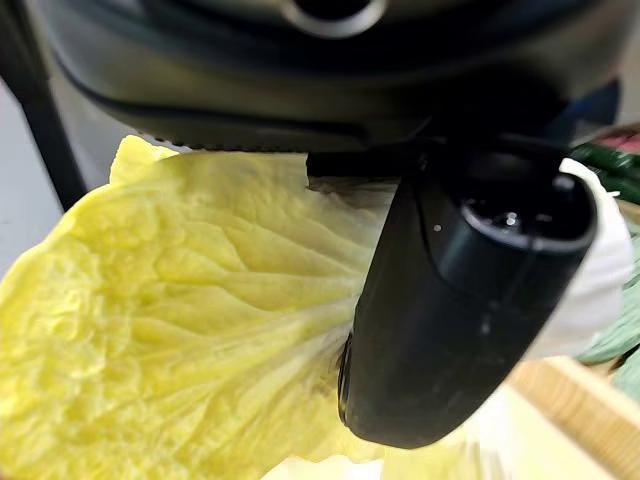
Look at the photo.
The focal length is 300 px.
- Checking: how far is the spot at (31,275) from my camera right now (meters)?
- Approx. 0.090 m.
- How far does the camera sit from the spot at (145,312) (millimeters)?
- Approx. 95 mm.
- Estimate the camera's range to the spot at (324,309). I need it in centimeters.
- Approx. 9.6 cm.
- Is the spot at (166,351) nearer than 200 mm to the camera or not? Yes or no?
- Yes.
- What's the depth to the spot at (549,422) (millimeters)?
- Approx. 235 mm.
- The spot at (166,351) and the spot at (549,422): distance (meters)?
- Approx. 0.278 m.
